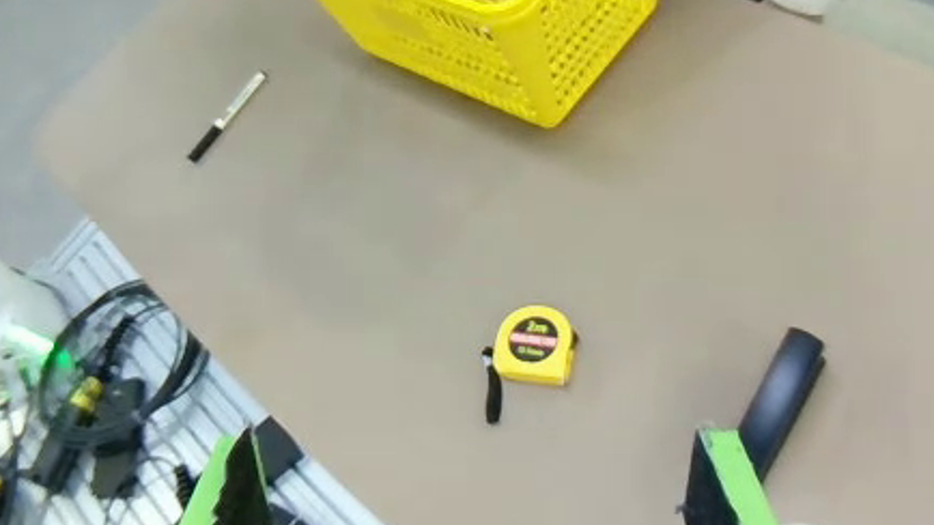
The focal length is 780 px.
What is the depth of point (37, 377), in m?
0.901
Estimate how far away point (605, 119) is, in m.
0.711
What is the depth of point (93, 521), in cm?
80.1
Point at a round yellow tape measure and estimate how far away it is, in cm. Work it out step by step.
Pixel: (536, 338)
Edges: (489, 375), (573, 328)
Apparent size = sqrt((573 - 489)^2 + (375 - 328)^2) = 96 px
Real size: about 7.6 cm
Depth = focal length * real size / apparent size = 780 * 7.6 / 96 = 61.8 cm
